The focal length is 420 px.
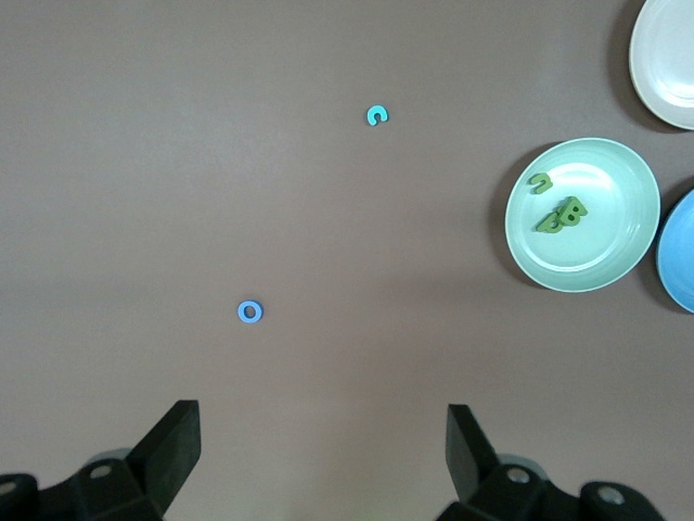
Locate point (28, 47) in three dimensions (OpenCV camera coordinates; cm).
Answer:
(-39.9, -27.0, 51.8)

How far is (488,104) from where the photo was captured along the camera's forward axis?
1.742 ft

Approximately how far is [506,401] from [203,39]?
0.642 metres

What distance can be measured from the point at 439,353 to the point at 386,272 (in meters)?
0.142

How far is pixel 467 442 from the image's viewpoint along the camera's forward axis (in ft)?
0.402

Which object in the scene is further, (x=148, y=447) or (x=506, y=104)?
(x=506, y=104)

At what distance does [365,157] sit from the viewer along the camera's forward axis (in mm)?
546

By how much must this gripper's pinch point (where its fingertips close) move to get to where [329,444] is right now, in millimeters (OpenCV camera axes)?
(-22, 209, 471)

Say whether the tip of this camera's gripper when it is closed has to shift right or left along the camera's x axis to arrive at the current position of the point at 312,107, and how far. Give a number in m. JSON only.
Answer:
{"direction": "left", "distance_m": 0.037}

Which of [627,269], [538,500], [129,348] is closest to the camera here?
[538,500]

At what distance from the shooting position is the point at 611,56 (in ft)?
1.700

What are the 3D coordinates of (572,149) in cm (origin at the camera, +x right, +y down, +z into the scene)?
(28.0, -14.6, 52.7)

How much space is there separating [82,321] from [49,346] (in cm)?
6.6

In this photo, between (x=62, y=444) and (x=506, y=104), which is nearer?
(x=506, y=104)

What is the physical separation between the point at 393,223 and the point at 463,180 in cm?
10.7

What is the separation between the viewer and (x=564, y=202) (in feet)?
1.809

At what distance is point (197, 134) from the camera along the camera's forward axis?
54.0 cm

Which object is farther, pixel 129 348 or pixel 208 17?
pixel 129 348

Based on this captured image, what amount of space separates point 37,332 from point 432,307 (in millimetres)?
566

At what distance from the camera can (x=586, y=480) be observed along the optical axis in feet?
2.121

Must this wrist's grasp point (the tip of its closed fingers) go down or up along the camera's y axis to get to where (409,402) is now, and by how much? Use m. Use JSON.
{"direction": "down", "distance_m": 0.140}

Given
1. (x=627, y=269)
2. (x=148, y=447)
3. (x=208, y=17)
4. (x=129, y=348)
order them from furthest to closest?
(x=129, y=348), (x=627, y=269), (x=208, y=17), (x=148, y=447)

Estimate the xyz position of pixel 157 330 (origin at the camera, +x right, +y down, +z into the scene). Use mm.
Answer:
(-275, 93, 597)

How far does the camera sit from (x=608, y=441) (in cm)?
63.2

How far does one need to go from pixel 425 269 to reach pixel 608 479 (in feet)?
1.464

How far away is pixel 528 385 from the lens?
61.4 cm

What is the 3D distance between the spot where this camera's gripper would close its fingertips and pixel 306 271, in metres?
0.421
